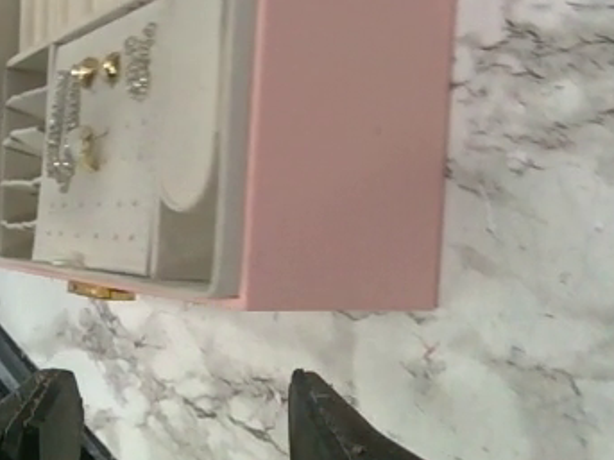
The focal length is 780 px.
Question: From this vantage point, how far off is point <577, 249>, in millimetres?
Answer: 226

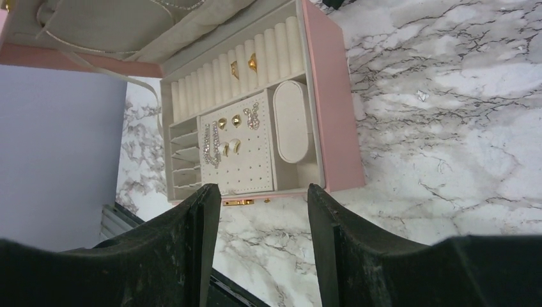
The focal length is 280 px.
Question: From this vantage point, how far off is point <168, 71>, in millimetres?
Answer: 365

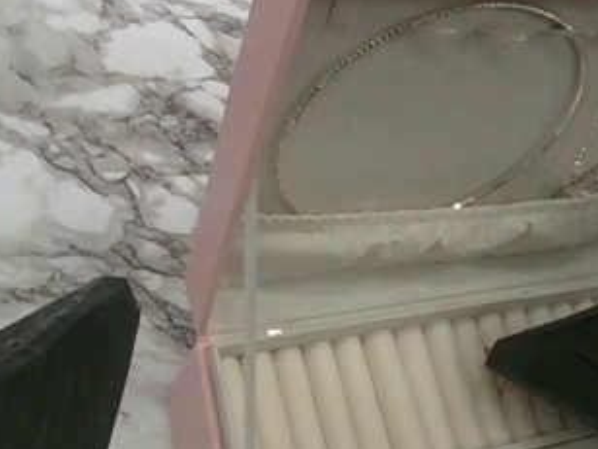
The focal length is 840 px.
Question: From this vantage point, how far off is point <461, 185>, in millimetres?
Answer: 323

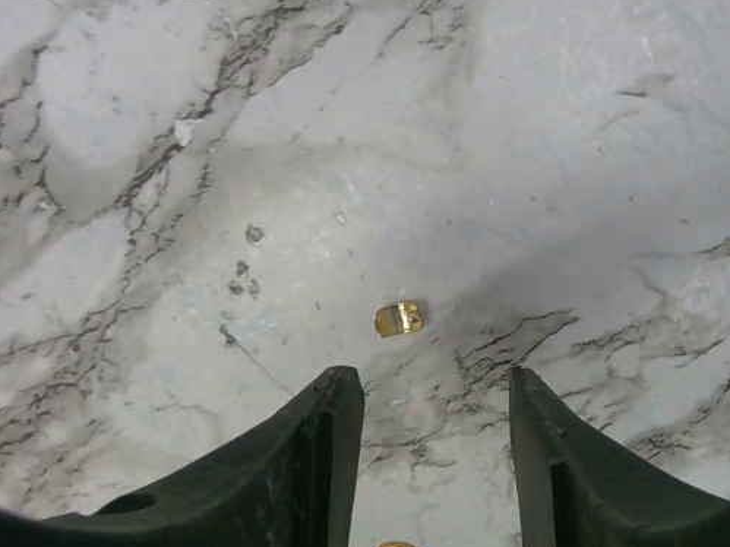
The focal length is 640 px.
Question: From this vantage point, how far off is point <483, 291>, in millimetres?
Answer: 188

